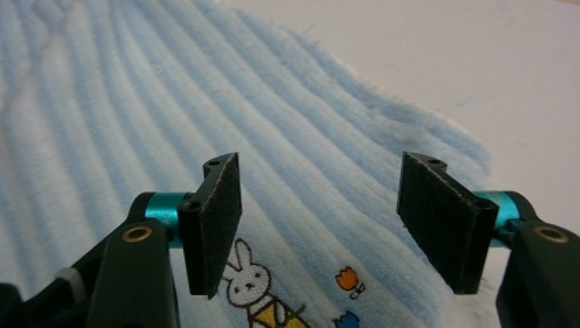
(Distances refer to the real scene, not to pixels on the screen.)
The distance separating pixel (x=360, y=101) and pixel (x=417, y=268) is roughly 0.107 m.
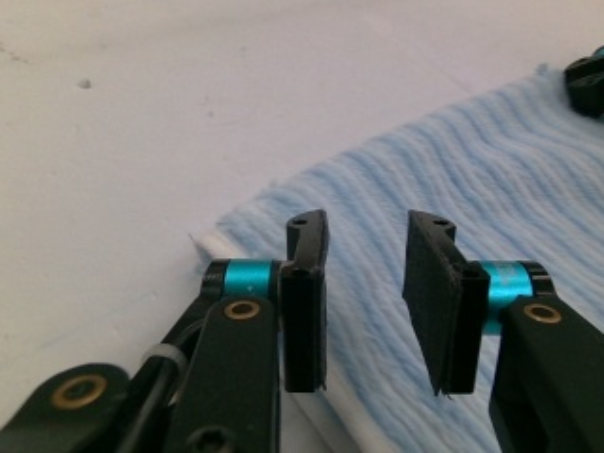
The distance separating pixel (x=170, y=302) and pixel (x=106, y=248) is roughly 0.031 m.
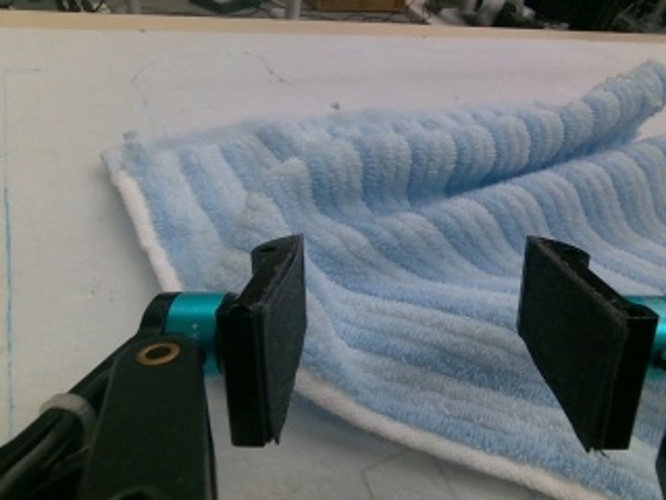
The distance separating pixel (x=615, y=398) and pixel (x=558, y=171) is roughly 0.148 m.
